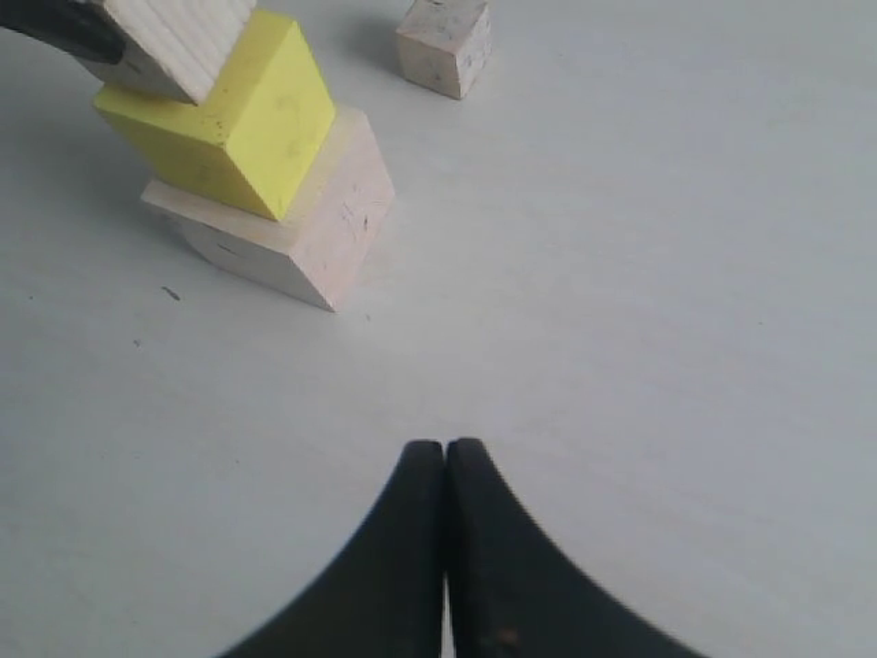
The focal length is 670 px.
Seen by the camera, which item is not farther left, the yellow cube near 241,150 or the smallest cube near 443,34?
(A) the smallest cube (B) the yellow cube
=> A
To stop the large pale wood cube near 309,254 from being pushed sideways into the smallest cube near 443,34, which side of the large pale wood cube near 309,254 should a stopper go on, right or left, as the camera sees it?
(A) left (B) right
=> B
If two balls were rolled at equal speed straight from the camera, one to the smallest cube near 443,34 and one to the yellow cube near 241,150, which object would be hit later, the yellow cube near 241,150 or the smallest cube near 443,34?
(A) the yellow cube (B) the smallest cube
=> B
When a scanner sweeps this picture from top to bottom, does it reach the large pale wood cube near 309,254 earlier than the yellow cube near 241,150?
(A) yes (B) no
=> B
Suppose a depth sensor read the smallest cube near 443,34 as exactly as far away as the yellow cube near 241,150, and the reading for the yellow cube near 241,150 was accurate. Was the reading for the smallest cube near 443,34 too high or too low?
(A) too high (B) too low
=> B
